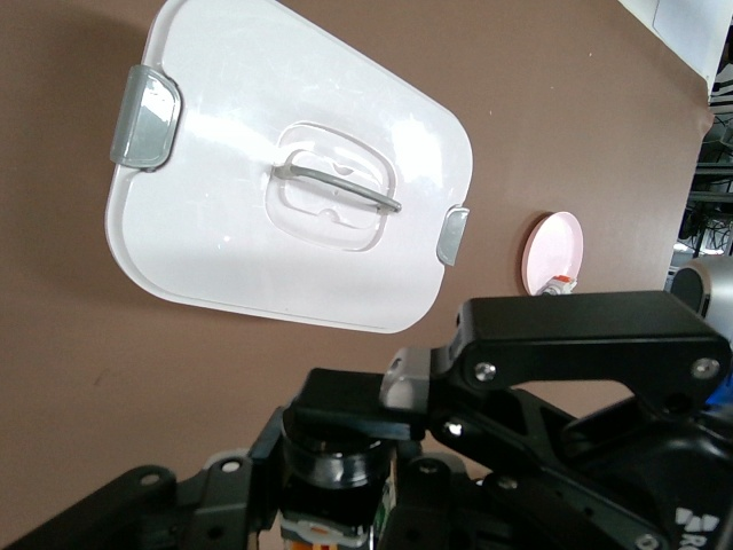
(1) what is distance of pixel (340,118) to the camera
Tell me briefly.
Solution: About 37.5 cm from the camera.
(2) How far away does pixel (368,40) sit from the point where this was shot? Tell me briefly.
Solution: Roughly 54.7 cm from the viewpoint.
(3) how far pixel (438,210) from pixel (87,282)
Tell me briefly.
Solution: roughly 35.4 cm
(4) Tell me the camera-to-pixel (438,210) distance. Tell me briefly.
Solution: That's 46.2 cm.
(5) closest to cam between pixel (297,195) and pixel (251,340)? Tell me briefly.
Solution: Should be pixel (297,195).
